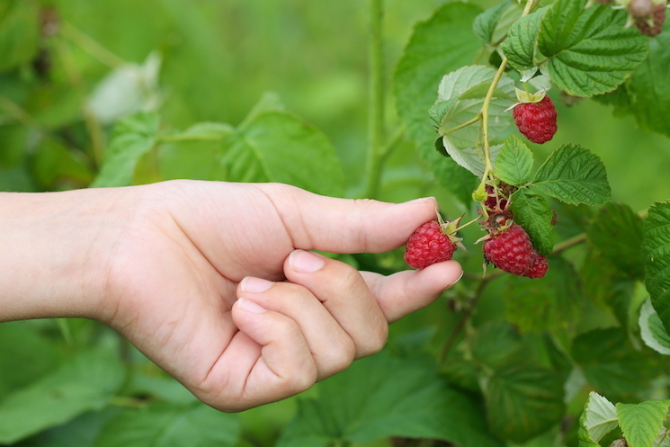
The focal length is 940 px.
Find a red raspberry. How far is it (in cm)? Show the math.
Position in the image: (428, 246)
Edges: (405, 260), (447, 235)
Apparent span = sqrt((447 - 405)^2 + (260 - 235)^2) = 49 px
Physical span: about 1.9 cm
Depth = focal length * physical span / apparent span = 940 * 1.9 / 49 = 36.4 cm
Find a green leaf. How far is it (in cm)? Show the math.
Position in the image: (282, 154)
Edges: (224, 140), (343, 169)
Apparent span = sqrt((343 - 224)^2 + (169 - 140)^2) = 122 px
Physical span: about 5.7 cm
Depth = focal length * physical span / apparent span = 940 * 5.7 / 122 = 43.9 cm
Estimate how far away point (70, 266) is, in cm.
38.4
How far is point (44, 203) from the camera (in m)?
0.410
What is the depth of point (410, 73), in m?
0.398
